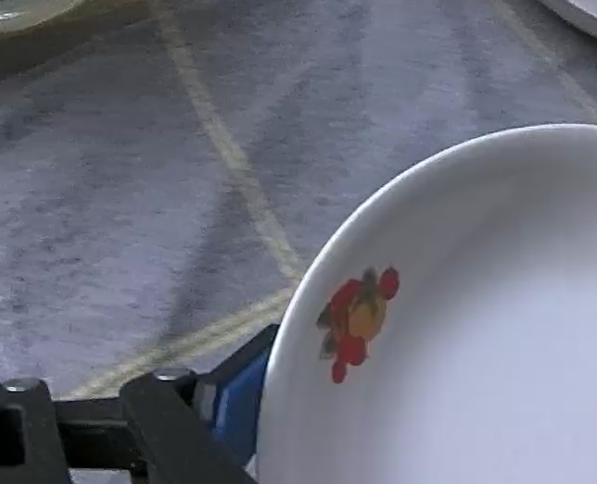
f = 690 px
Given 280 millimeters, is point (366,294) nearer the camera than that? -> Yes
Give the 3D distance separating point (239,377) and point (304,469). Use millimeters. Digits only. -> 25
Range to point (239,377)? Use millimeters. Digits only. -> 120
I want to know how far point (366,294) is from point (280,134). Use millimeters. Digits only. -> 112
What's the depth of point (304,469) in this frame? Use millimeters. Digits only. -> 130
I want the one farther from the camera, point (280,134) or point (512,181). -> point (280,134)
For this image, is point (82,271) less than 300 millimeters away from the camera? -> Yes
